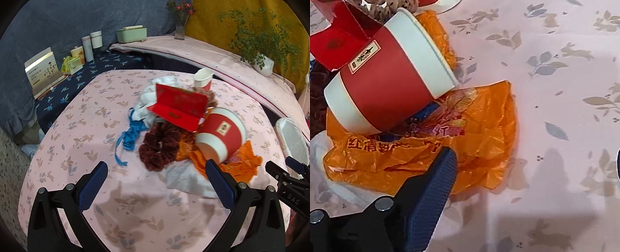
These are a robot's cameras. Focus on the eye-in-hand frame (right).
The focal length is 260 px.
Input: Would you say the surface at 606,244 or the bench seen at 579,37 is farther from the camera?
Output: bench seen at 579,37
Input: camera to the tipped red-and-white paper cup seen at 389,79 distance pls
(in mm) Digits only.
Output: 169
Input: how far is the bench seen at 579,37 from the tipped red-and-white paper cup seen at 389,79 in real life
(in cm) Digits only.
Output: 17.0
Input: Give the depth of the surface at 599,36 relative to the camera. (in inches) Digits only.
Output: 8.2
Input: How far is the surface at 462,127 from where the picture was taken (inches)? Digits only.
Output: 7.6
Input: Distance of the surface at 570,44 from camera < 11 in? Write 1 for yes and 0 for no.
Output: 1
